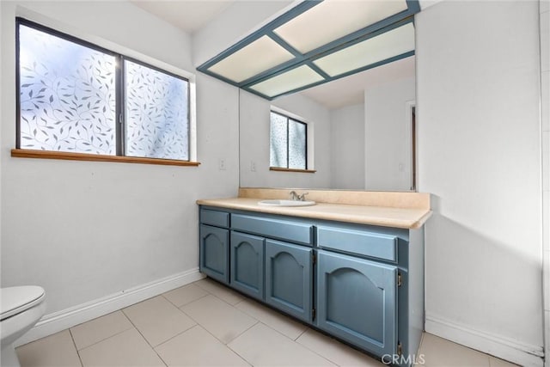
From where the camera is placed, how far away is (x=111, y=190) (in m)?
1.66

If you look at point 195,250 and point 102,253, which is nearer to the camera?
point 102,253

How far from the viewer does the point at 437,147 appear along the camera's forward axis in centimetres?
141

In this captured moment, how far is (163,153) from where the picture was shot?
204 cm

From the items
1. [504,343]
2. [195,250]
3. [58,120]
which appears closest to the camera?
[504,343]

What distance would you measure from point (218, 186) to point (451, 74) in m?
2.02

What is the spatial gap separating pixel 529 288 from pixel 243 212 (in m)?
1.67

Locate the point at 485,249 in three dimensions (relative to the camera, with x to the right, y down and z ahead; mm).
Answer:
(1165, 367, 1267)

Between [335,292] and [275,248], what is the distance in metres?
0.45

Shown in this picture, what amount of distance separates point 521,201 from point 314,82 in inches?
62.6

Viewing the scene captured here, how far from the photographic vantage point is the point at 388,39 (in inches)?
62.6

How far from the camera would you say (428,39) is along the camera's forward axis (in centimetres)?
143

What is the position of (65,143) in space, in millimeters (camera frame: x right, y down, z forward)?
(-1395, -264, 1522)

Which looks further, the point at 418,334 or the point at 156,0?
the point at 156,0

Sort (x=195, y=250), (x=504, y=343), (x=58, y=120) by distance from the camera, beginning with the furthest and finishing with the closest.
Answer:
(x=195, y=250) → (x=58, y=120) → (x=504, y=343)

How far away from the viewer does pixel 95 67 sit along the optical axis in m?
1.67

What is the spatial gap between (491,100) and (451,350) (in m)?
1.39

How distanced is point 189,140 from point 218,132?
30cm

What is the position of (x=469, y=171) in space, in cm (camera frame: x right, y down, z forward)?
(112, -7, 131)

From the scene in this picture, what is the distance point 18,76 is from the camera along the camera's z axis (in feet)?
4.42

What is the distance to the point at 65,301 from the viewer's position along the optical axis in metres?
1.47

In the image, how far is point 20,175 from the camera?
1320mm

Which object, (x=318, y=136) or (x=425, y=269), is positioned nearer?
(x=425, y=269)
